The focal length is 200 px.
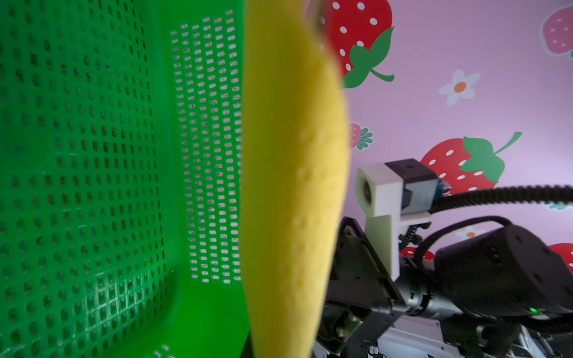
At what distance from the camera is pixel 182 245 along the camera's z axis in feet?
0.717

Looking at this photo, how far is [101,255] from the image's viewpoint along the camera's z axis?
0.154m

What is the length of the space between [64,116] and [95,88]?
0.106ft

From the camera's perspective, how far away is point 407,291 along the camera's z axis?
0.182 m

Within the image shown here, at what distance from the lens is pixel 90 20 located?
15.3 centimetres

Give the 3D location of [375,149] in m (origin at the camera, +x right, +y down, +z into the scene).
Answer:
(0.248, -0.092, 0.511)

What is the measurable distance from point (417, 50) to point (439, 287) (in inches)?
16.31

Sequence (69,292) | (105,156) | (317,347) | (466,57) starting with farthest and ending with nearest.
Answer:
(466,57) → (105,156) → (69,292) → (317,347)

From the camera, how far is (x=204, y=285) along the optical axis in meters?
0.219

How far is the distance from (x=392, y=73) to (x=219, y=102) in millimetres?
405

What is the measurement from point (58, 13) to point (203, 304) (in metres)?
0.247

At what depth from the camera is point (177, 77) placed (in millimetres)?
201

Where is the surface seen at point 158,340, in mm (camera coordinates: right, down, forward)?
(-110, 132, 184)

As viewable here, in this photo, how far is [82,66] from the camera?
0.484ft

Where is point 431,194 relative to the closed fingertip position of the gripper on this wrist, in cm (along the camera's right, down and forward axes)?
(11.3, -4.7, 5.2)

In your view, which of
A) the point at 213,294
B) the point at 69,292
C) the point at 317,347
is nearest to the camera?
the point at 317,347

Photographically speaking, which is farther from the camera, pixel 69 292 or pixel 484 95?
pixel 484 95

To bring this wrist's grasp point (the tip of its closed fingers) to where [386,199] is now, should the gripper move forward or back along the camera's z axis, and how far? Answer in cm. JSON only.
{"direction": "forward", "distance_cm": 5.0}

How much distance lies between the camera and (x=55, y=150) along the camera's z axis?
13.2cm

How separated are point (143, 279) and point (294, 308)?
0.593 ft

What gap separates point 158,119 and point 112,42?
0.062 meters

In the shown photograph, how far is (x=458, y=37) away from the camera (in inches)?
14.35

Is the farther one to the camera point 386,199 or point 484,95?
point 484,95

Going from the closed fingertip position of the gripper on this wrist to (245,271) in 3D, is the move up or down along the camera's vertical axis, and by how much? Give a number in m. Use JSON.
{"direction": "up", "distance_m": 0.023}

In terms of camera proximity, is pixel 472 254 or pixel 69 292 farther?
pixel 472 254

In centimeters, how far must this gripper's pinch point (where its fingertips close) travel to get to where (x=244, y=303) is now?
13.0

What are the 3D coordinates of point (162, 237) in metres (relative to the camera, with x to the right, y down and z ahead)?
(-0.116, 0.047, 0.201)
